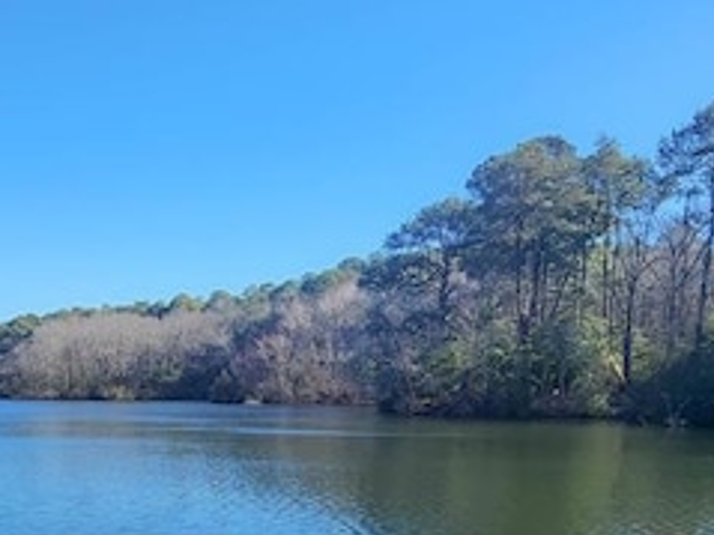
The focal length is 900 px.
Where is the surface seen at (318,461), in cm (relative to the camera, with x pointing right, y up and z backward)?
(-115, -547, -2495)

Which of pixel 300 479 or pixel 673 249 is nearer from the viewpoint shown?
pixel 300 479

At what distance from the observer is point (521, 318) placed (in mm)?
48097

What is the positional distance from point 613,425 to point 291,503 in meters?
25.9

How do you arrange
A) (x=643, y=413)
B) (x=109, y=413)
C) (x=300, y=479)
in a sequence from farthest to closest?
(x=109, y=413) → (x=643, y=413) → (x=300, y=479)

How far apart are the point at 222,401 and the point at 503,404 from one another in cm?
2871

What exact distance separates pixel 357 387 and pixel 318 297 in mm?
12981

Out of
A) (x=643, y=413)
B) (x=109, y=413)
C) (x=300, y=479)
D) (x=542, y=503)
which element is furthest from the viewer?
(x=109, y=413)

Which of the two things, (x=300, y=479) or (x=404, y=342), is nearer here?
(x=300, y=479)

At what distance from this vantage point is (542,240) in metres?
47.0

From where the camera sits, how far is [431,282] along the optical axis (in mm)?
54975

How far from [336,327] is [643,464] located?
129 feet

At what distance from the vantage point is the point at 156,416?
1917 inches

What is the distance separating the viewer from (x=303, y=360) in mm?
62567

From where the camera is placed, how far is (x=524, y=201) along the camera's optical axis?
46710 millimetres

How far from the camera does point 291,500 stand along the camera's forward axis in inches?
711

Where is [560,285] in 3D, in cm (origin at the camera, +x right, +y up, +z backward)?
(1032, -113, -4937)

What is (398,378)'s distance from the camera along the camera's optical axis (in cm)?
5184

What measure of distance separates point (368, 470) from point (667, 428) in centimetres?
1967

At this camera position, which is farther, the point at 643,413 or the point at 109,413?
the point at 109,413

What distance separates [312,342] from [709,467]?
41.6 m

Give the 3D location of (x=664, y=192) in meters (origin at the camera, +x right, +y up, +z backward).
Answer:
(13.88, 3.24, -44.67)

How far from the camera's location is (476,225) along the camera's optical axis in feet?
163
